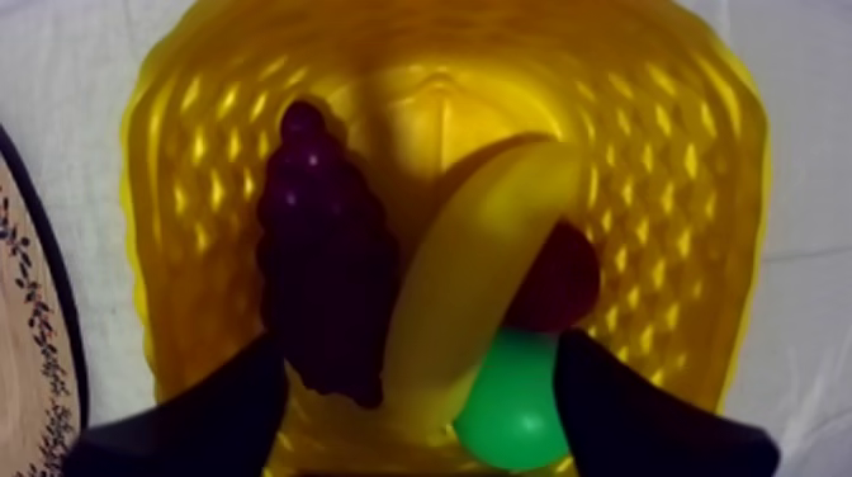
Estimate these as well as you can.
Question: How wide do my fingers need to spread to hold the dark grapes at (325,273)? Tell me briefly.
Answer: Looks like 5.1 centimeters.

Question: How much distance lies between the yellow basket at (190,138) and the green pear at (514,405), point to point? Tell me briefly.
Answer: Roughly 15.0 centimeters.

Question: In this image, which is closer: the yellow basket at (190,138) or the small red fruit at (566,279)? Tell me briefly.
Answer: The yellow basket is in front.

Question: If I drew a straight line from the dark grapes at (325,273) to the banana at (463,298), how long would it be? Tell me briefly.
Answer: Roughly 4.8 centimeters.

